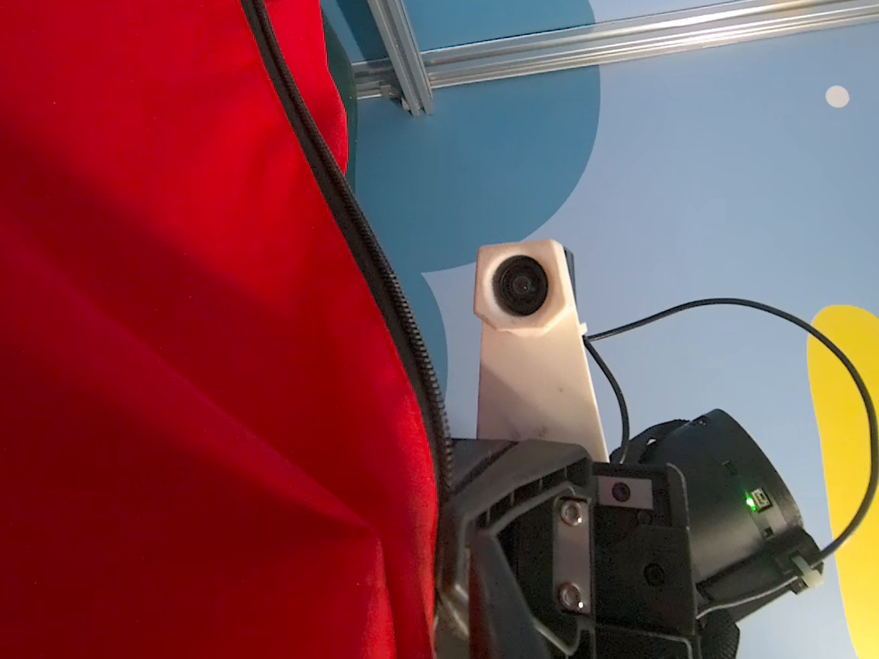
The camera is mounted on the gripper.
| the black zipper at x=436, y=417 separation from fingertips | 2.4 cm. |
